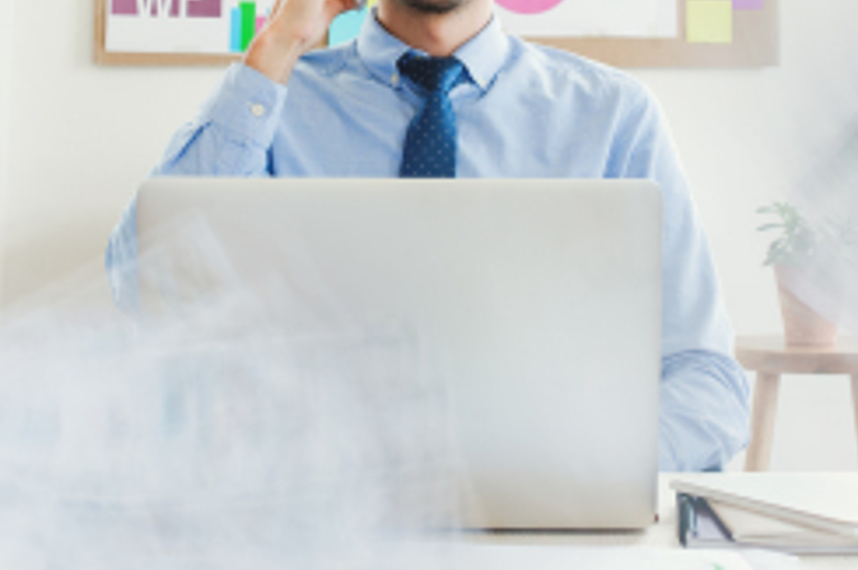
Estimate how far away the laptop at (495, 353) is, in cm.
90.3
